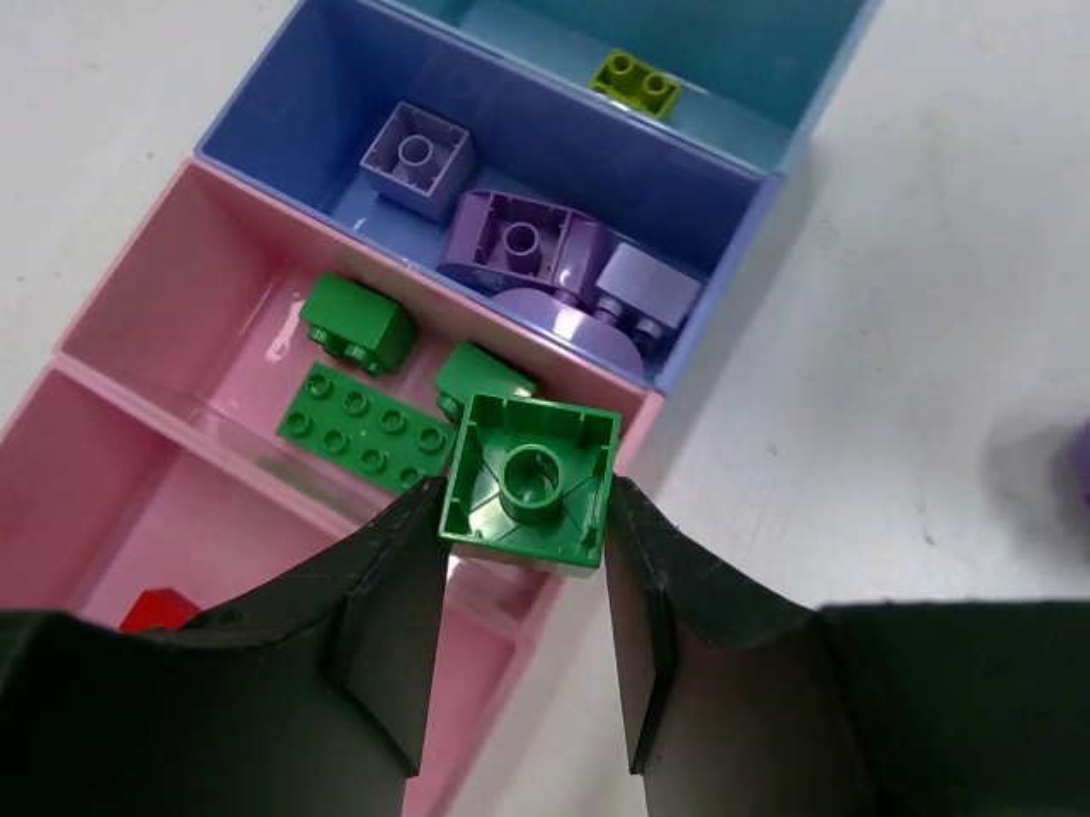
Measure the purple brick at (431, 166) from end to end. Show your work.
Actual size ≈ 3.8 cm
Endpoints: (375, 138), (464, 183)
Size in the image = sqrt((464 - 375)^2 + (183 - 138)^2) = 100 px
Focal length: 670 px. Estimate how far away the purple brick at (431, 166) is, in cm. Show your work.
Distance = focal length * actual size / size in the image = 670 * 3.8 / 100 = 25.5 cm
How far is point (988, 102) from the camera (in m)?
0.27
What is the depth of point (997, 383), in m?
0.25
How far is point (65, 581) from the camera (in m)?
0.24
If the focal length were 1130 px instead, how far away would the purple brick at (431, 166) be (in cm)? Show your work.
Distance = focal length * actual size / size in the image = 1130 * 3.8 / 100 = 42.9 cm
